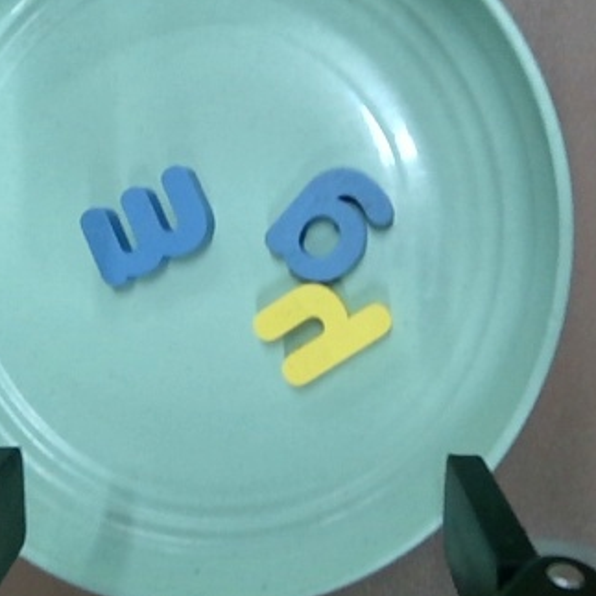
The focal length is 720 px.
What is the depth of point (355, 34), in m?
0.197
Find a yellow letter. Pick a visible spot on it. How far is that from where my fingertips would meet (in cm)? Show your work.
Where the fingertips would meet: pixel (235, 488), depth ≈ 16.4 cm
Yellow letter: pixel (345, 334), depth ≈ 19.3 cm
Ahead = object depth - fingertip depth = 19.3 - 16.4 = 2.9 cm
Right of the fingertips ≈ 2.8 cm
Down from the fingertips ≈ -3.1 cm
Distance = √(ahead² + right² + down²) = √(2.9² + 2.8² + (-3.1)²) = 5.1 cm
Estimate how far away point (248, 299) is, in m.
0.205
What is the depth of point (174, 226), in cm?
20.8
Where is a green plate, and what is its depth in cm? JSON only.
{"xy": [240, 17], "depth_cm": 20.6}
